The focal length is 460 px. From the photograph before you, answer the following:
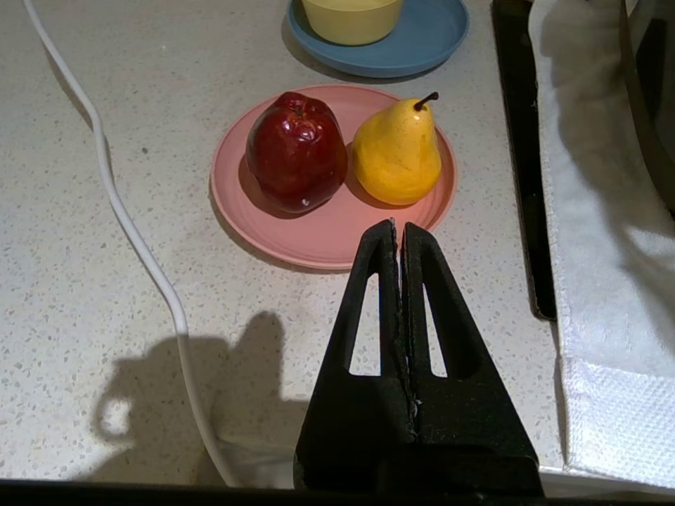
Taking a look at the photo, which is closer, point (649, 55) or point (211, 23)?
point (649, 55)

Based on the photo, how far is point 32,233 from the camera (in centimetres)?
36.5

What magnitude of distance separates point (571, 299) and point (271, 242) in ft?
0.754

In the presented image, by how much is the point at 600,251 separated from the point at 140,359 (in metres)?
0.353

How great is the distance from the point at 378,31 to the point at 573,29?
0.227m

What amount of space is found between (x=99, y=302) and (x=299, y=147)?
0.183 metres

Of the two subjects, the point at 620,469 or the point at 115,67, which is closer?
the point at 620,469

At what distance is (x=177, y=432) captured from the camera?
0.287 meters

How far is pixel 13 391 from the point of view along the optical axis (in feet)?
0.983

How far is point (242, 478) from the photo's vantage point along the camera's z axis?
0.902 ft

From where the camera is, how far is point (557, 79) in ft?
1.535

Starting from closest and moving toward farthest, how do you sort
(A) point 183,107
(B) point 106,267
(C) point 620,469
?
(C) point 620,469
(B) point 106,267
(A) point 183,107

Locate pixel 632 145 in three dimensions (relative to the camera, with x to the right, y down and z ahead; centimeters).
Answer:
(27.2, -9.9, 41.4)

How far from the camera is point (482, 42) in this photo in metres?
0.526

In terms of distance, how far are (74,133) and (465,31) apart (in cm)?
41.2

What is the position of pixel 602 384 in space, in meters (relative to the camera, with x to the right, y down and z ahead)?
(0.180, 0.089, 0.302)

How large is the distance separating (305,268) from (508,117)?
0.268m

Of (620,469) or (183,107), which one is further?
(183,107)

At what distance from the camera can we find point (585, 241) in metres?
0.363

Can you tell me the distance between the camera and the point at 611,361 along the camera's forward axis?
12.20 inches

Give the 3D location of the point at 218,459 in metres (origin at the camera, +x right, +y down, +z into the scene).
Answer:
(-0.071, 0.125, 0.275)

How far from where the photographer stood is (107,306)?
0.333 metres

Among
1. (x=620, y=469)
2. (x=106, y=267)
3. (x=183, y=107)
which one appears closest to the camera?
(x=620, y=469)
